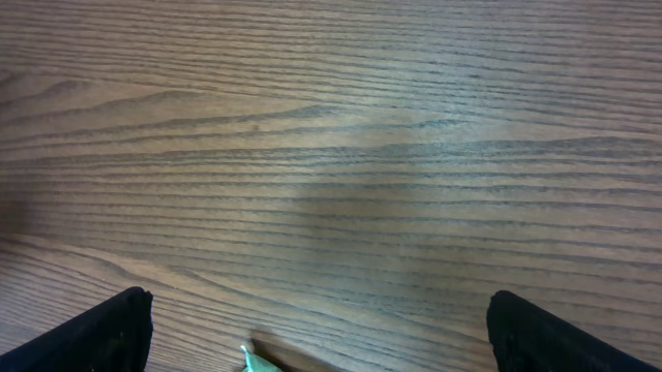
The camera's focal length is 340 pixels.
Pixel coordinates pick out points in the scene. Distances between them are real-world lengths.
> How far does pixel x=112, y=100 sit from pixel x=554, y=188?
It's about 28.4 centimetres.
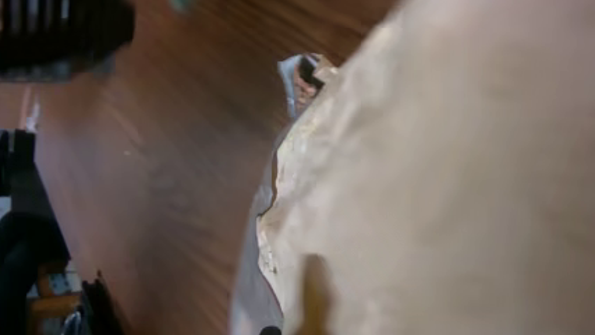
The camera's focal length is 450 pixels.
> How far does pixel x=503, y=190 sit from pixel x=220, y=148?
It's about 19.2 centimetres.
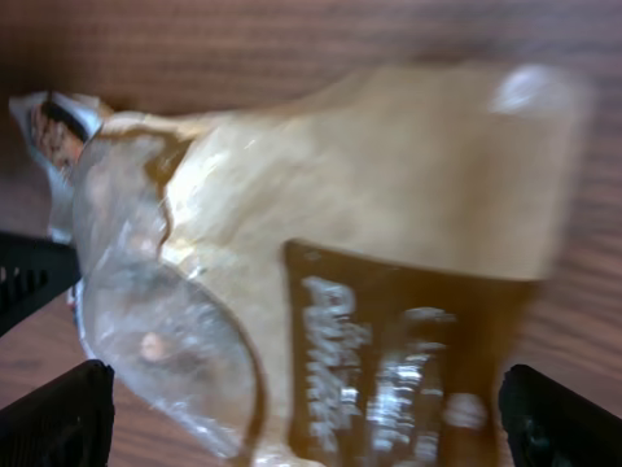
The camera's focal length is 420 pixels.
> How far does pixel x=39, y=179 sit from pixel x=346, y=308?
It's about 17.2 centimetres.
